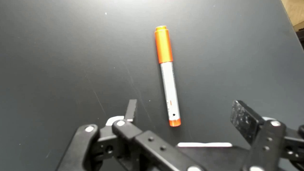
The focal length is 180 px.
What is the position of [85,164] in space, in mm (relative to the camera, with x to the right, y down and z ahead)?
(-31, 37, 82)

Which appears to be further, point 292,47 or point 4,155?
point 4,155

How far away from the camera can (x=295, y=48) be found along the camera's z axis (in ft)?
0.824

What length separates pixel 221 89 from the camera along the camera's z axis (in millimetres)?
258

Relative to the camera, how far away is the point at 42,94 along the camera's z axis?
26.5 cm

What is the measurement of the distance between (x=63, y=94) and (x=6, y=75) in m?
0.091

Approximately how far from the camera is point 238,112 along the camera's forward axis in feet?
0.482

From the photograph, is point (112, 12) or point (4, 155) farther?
point (4, 155)

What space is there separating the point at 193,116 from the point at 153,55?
0.108 metres

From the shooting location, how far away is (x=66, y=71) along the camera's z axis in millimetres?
261

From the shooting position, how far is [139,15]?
252 mm

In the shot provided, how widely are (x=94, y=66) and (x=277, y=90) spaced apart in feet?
0.888

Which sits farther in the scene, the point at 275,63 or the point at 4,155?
the point at 4,155

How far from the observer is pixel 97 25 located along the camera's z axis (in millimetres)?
255

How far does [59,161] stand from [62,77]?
0.130m

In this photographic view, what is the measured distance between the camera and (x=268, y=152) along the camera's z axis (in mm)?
82

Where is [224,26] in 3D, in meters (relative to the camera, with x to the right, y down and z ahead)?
(0.103, -0.085, 0.251)
